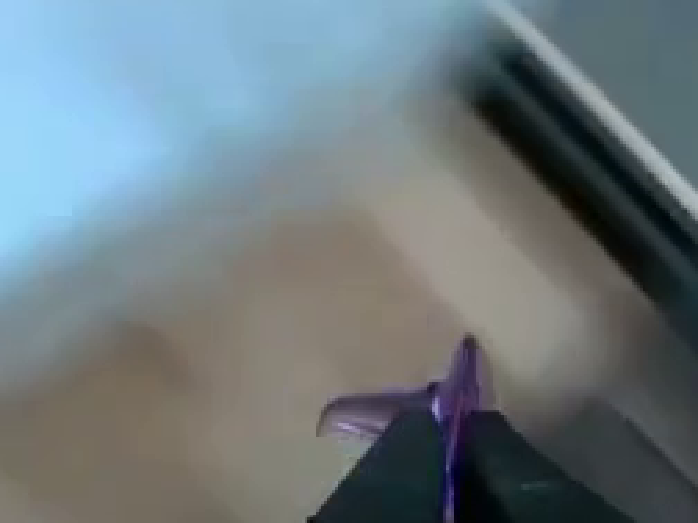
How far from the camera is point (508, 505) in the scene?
0.078 metres

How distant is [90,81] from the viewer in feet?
0.914

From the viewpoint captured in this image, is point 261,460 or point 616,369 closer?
point 261,460

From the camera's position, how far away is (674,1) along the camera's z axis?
145.2cm

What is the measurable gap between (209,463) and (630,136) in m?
0.165

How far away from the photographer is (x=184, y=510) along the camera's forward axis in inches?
9.27

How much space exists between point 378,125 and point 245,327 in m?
0.068

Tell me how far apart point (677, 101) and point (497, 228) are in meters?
1.210

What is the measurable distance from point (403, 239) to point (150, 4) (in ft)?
0.362

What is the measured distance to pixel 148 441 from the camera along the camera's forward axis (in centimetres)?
24.1

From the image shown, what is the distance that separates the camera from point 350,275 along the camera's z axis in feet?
0.880

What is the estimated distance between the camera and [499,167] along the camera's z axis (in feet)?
0.950

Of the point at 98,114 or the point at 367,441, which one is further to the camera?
the point at 98,114

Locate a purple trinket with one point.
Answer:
(389, 405)

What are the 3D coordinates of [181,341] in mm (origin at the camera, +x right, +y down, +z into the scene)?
(-47, 23, 254)

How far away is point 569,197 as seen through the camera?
11.16 inches

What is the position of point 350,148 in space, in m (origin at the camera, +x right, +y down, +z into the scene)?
(0.001, -0.031, 0.251)

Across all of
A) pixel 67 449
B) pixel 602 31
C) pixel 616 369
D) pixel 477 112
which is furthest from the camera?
pixel 602 31
